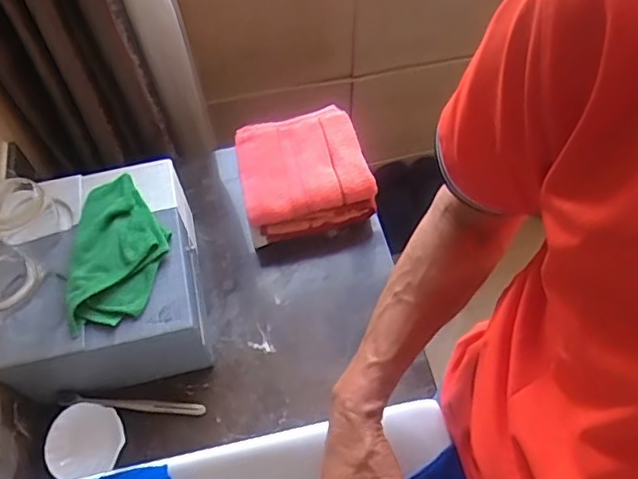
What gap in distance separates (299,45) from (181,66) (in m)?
0.251

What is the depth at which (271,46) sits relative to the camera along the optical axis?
3.554 ft

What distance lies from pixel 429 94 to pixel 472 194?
93.0cm

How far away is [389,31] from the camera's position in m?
1.104

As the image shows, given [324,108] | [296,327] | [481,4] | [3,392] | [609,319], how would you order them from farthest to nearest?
[481,4] → [324,108] → [296,327] → [3,392] → [609,319]

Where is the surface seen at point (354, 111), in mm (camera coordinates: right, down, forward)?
(74, -272, 1207)

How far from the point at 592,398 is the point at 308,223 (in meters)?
0.523

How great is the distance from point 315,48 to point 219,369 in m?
0.696

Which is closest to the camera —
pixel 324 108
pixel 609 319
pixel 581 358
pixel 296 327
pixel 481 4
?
pixel 609 319

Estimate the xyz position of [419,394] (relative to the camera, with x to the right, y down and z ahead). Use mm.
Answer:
(128, 199, 732)

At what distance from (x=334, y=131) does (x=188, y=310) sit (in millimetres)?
355

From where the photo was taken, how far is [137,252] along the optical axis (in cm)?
66.4

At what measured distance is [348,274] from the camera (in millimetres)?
822

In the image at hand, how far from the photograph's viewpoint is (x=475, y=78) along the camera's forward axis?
341mm

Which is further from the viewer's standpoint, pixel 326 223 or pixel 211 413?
pixel 326 223

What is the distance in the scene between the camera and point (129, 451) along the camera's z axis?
0.675 metres

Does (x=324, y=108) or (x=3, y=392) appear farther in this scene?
(x=324, y=108)

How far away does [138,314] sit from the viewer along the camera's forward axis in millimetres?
644

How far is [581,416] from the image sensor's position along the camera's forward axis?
349mm

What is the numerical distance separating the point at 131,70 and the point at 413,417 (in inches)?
26.35

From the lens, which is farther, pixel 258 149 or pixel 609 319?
pixel 258 149

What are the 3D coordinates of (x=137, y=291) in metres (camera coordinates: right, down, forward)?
(-0.211, 0.060, 0.655)

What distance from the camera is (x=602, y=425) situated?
1.013 feet
